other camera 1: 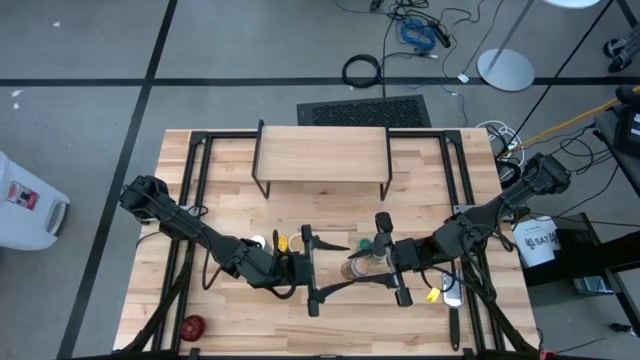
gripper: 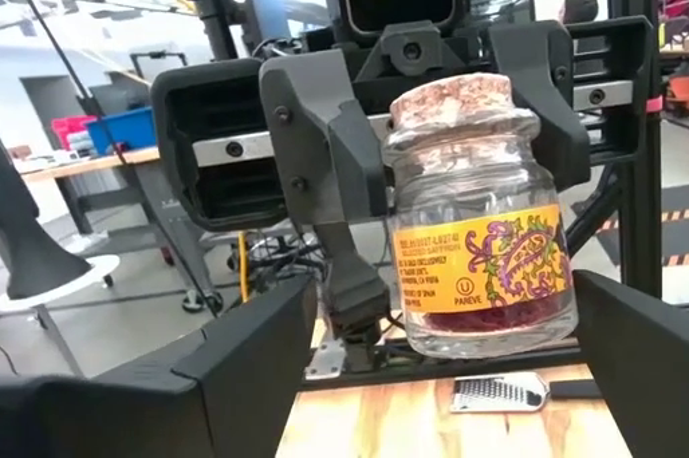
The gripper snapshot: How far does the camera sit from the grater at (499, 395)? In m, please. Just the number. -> 0.525
